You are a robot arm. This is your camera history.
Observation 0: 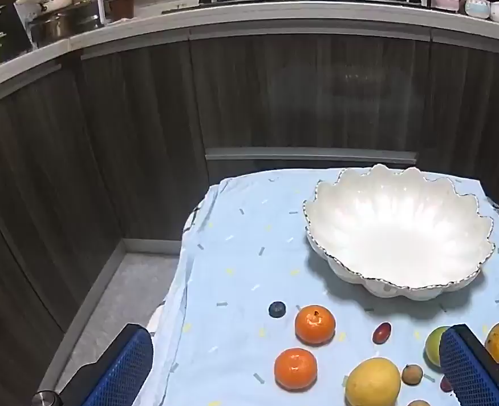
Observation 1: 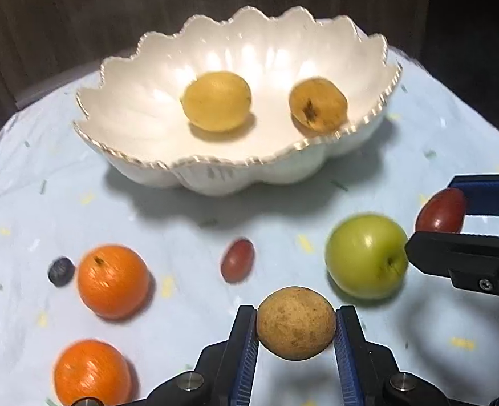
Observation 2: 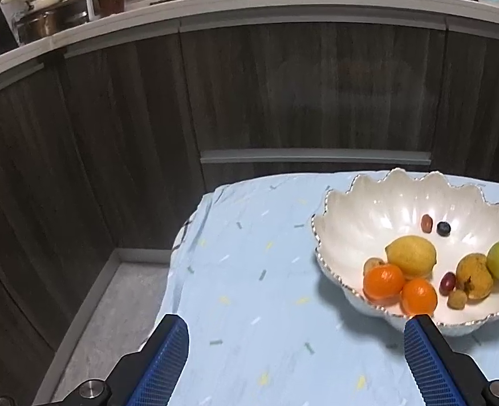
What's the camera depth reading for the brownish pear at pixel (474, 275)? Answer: approximately 332 mm
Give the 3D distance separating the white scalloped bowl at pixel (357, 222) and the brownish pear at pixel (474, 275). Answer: approximately 178 mm
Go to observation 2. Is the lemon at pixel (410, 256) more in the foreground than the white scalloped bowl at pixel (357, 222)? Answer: yes
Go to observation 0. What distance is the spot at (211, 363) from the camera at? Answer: approximately 365 mm
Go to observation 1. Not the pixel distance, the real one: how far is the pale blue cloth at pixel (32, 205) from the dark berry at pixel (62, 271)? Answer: approximately 105 mm
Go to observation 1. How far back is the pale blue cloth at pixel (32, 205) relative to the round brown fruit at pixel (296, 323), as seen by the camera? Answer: approximately 183 mm
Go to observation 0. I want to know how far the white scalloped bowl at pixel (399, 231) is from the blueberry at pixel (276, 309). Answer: approximately 250 mm
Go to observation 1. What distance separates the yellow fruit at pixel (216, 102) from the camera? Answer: approximately 276 mm
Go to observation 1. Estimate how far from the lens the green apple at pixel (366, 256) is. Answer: approximately 168 mm
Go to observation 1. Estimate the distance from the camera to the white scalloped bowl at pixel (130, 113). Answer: approximately 322 mm
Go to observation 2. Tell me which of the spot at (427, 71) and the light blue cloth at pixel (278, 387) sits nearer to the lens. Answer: the light blue cloth at pixel (278, 387)
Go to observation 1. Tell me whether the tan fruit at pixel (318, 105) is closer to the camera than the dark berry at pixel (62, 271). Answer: no
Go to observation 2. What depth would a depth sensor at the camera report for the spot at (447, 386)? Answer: approximately 68 mm
